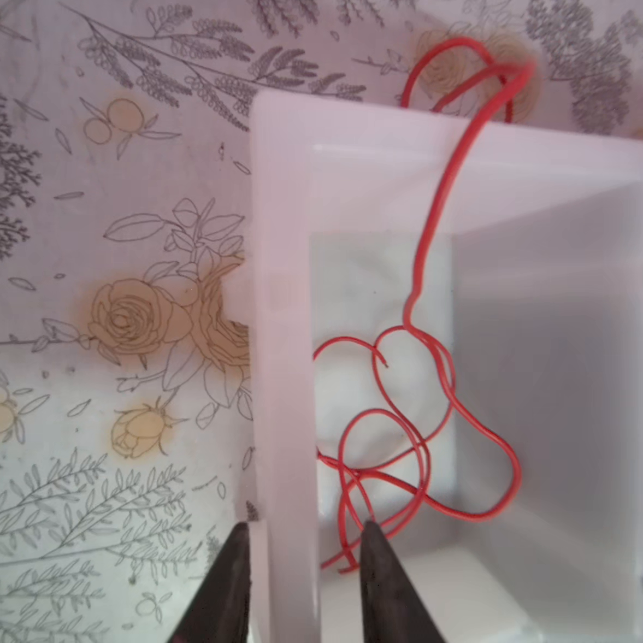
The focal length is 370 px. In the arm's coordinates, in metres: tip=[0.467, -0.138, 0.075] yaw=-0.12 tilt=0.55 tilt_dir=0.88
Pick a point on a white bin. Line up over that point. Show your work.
White bin: at (559, 305)
Where the gripper would land: (304, 543)
Offset right in the picture ≈ 0.096 m
Offset up in the picture ≈ 0.059 m
Picture right, in the arm's axes = (cos(yaw), sin(yaw)) = (cos(-0.12), sin(-0.12)) = (0.993, -0.120)
Picture up, in the arm's axes = (-sin(yaw), cos(yaw)) = (0.120, 0.993)
Move = offset right × picture right + offset up × picture up = 0.096 × (0.993, -0.120) + 0.059 × (0.120, 0.993) = (0.102, 0.047) m
Goal = tip + move = (0.467, -0.138) + (0.102, 0.047) = (0.569, -0.091) m
Length of the move = √(0.102² + 0.047²) = 0.112 m
Lined up to begin with (within 0.02 m)? 0.112 ≥ 0.02, so no
